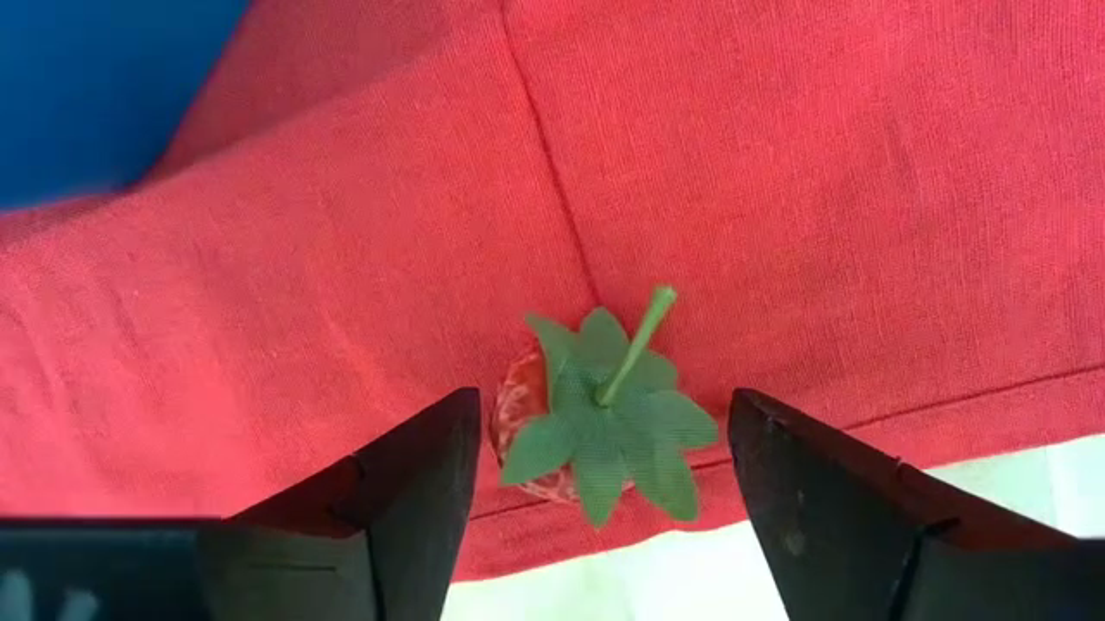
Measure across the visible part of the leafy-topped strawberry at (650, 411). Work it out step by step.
True span: about 2.9 cm
Edge pixels: (548, 393), (713, 422)
Apparent span = sqrt((713 - 548)^2 + (422 - 393)^2) = 168 px
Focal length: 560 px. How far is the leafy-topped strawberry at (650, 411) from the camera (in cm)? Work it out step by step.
Distance from the camera = focal length * true span / apparent span = 560 * 2.9 / 168 = 9.7 cm
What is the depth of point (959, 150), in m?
0.10
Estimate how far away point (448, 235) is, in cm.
10.8
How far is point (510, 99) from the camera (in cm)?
10.1
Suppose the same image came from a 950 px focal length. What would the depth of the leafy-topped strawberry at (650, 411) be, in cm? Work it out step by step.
Distance from the camera = focal length * true span / apparent span = 950 * 2.9 / 168 = 16.4 cm
